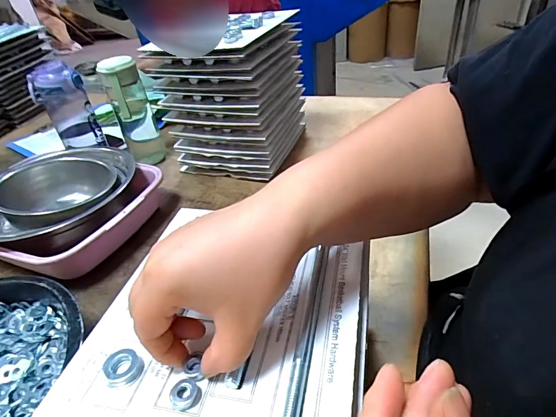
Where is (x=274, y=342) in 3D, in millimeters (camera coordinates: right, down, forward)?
(-2, 91, 246)

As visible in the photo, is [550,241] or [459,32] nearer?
[550,241]

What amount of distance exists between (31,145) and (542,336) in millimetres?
1065

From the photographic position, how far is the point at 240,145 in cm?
61.8

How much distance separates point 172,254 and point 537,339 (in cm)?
18.7

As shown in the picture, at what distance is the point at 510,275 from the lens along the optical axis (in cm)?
20.5

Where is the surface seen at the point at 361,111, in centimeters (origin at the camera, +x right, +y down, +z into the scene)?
(19.7, -22.8, 85.1)

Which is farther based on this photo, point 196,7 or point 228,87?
point 196,7

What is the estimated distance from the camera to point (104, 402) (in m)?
0.225

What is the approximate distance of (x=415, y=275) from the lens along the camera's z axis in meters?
0.446

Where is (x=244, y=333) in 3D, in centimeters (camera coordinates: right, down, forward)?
(-1.9, 7.1, 20.7)

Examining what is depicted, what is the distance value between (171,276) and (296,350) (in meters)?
0.096

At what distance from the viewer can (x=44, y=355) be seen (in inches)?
14.50

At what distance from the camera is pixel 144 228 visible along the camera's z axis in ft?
1.910

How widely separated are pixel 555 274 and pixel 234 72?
18.55 inches

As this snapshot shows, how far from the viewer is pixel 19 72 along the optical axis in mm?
1052

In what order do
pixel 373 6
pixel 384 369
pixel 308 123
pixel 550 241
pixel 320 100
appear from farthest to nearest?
1. pixel 373 6
2. pixel 320 100
3. pixel 308 123
4. pixel 550 241
5. pixel 384 369

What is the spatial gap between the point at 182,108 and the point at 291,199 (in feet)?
1.532

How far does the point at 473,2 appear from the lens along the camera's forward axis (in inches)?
71.81

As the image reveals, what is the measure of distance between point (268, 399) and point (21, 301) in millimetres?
349

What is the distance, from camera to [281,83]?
2.078ft

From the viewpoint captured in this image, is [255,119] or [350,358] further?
[255,119]

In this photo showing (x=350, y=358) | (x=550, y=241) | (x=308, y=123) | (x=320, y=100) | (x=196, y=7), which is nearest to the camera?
(x=550, y=241)
